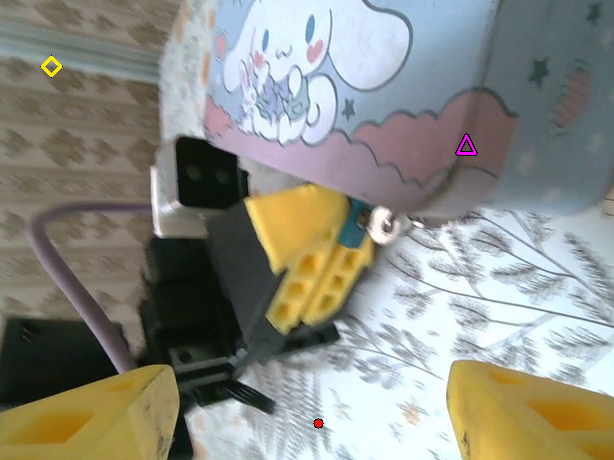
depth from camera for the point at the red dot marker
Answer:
Around 260 millimeters.
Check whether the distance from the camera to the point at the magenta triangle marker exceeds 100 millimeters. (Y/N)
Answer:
N.
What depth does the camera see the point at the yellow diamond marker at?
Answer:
711 millimeters.
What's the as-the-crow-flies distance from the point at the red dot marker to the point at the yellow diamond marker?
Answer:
roughly 782 millimeters
